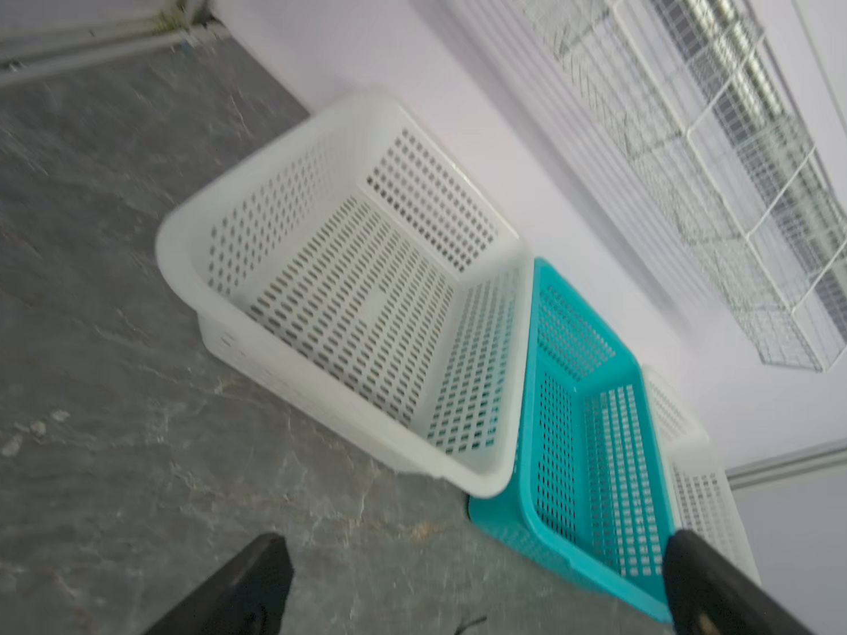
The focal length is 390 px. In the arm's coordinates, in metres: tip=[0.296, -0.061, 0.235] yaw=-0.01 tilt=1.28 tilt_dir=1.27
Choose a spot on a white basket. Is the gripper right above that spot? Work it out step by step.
White basket: at (349, 267)
Going straight down, the gripper lands at: (190, 633)
Gap right in the picture ≈ 0.026 m
Gap up in the picture ≈ 0.296 m
Picture right, in the arm's axes = (cos(yaw), sin(yaw)) = (cos(-0.01), sin(-0.01)) = (1.000, -0.010)
Picture up, in the arm's axes = (-sin(yaw), cos(yaw)) = (0.010, 1.000)
Move = gap right × picture right + gap up × picture up = 0.026 × (1.000, -0.010) + 0.296 × (0.010, 1.000) = (0.029, 0.296) m
Goal = tip + move = (0.296, -0.061) + (0.029, 0.296) = (0.325, 0.235) m
Length of the move = √(0.029² + 0.296²) = 0.297 m
Lined up (within 0.02 m)? 0.297 ≥ 0.02, so no
